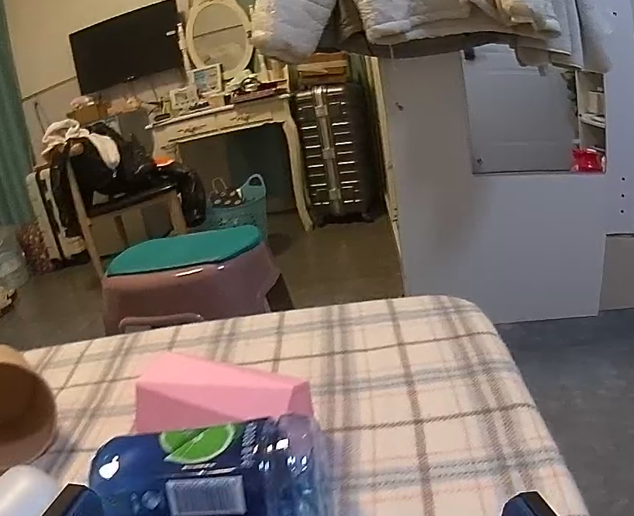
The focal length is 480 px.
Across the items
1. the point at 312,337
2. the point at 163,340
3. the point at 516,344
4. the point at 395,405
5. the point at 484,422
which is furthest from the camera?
the point at 516,344

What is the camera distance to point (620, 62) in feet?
3.407

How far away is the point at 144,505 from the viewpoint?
0.579ft

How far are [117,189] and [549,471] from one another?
1.887 meters

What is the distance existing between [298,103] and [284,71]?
0.293 meters

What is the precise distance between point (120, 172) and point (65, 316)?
715mm

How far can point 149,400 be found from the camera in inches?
10.18

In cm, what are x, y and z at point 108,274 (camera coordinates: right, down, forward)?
(-38.6, 1.9, 83.6)

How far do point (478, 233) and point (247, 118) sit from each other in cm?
142.9

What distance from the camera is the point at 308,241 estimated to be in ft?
7.537

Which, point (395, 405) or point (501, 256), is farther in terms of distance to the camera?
point (501, 256)

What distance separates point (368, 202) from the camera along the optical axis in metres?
2.414

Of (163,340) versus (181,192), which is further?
(181,192)

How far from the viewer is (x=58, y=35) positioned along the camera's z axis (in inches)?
100.51

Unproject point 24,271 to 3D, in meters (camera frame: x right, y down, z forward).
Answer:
(-1.834, 0.010, 2.622)

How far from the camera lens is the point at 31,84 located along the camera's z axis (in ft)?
8.844

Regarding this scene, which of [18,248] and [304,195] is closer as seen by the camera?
[304,195]

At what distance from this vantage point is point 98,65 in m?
2.565

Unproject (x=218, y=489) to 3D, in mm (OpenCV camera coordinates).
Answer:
(-40, 93, 175)

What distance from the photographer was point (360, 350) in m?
0.369

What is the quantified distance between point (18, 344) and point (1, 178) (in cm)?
187.4

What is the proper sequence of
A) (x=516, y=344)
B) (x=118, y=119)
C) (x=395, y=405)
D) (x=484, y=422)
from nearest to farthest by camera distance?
(x=484, y=422), (x=395, y=405), (x=516, y=344), (x=118, y=119)

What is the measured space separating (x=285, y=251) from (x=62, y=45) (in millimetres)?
2072
